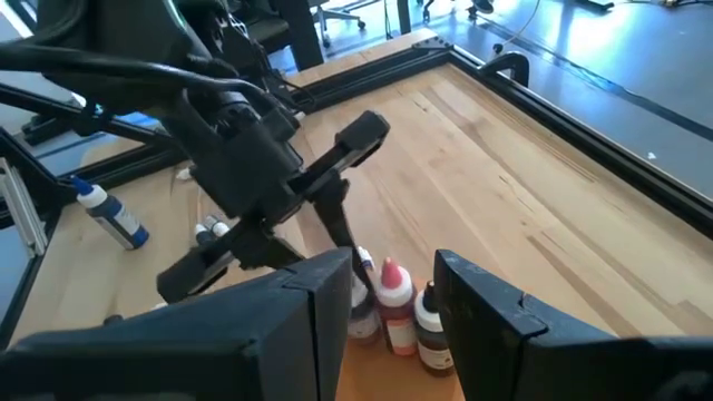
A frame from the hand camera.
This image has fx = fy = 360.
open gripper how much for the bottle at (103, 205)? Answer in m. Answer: 0.04 m.
